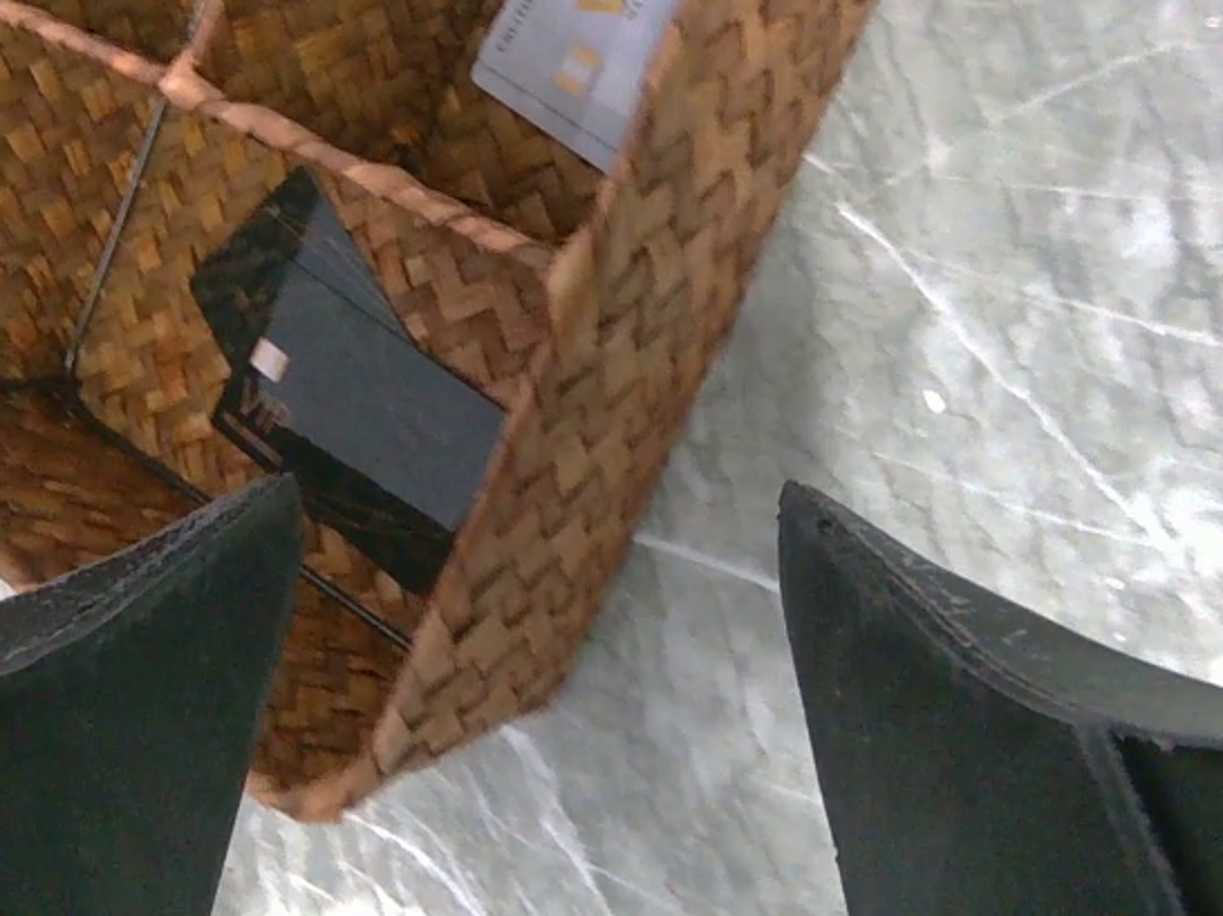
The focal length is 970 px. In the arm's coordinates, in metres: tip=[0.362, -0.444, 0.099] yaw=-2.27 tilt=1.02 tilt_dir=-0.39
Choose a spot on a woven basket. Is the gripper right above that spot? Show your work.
Woven basket: pixel (59, 41)
Where the gripper would land: (704, 481)
Error right in the picture: about -0.112 m
Error up in the picture: about 0.090 m
Picture right, in the arm's axes = (cos(yaw), sin(yaw)) = (cos(-2.27), sin(-2.27)) = (-0.644, -0.765)
Picture up, in the arm's axes = (-sin(yaw), cos(yaw)) = (0.765, -0.644)
Move = error right * picture right + error up * picture up = -0.112 * (-0.644, -0.765) + 0.090 * (0.765, -0.644) = (0.141, 0.028) m
Goal = tip + move = (0.362, -0.444) + (0.141, 0.028) = (0.503, -0.416) m
Length of the move = sqrt(0.141^2 + 0.028^2) = 0.144 m
Lined up (within 0.02 m)? 0.144 >= 0.02, so no
